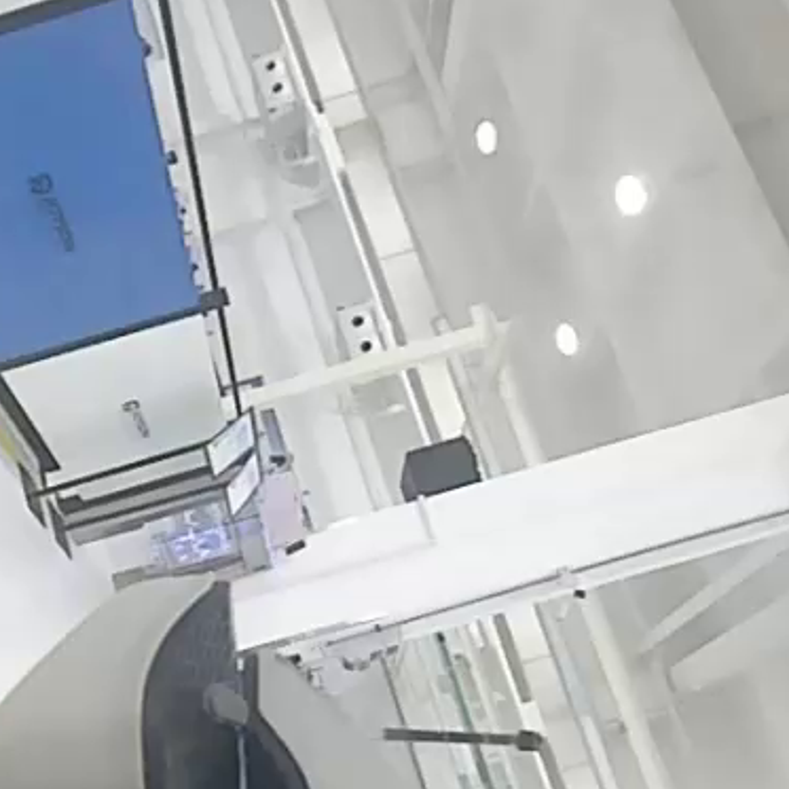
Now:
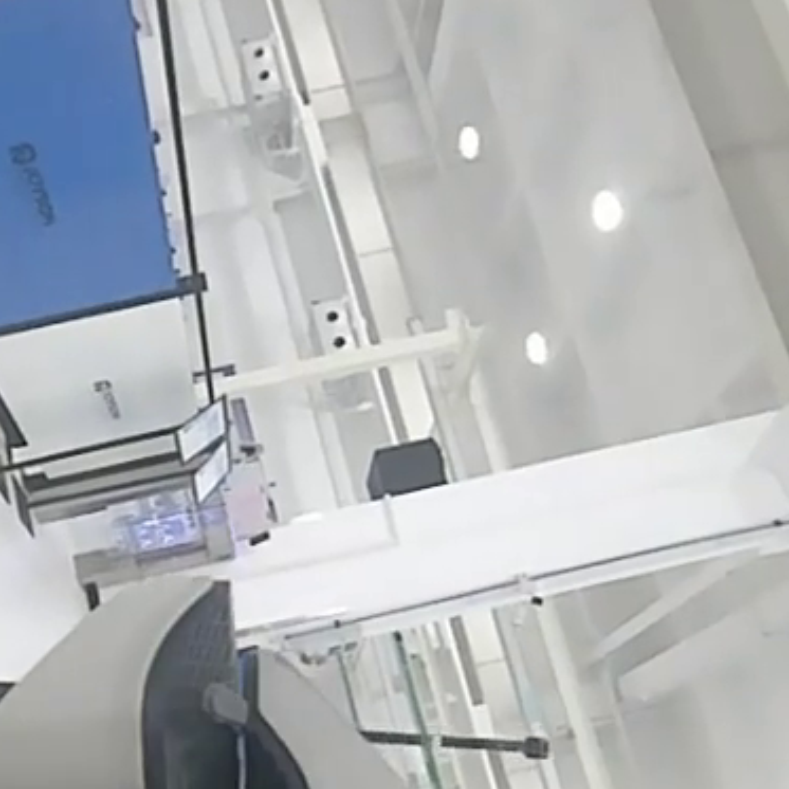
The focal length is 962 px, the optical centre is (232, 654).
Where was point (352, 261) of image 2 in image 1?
[374, 265]
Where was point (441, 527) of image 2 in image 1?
[477, 525]
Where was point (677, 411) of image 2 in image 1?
[718, 393]
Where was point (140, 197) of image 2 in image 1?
[158, 218]
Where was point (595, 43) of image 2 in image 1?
[610, 28]
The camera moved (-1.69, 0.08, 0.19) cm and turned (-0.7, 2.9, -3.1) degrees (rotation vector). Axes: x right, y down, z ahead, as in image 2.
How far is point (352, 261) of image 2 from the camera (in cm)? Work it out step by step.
Match in image 1: (374, 265)
Lens distortion: small
With the camera's turn undone = (374, 265) rotated by (0.7, -2.9, 3.1) degrees = (346, 261)
Shift in x = 346 − 352 = -6 px, too small to triangulate
Estimated depth ≈ 504.7 cm
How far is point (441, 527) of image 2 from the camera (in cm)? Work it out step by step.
Match in image 1: (477, 525)
Lens distortion: small
With the camera's turn undone = (477, 525) rotated by (0.7, -2.9, 3.1) degrees = (433, 527)
Shift in x = 433 − 441 = -8 px, too small to triangulate
Estimated depth ≈ 310.8 cm
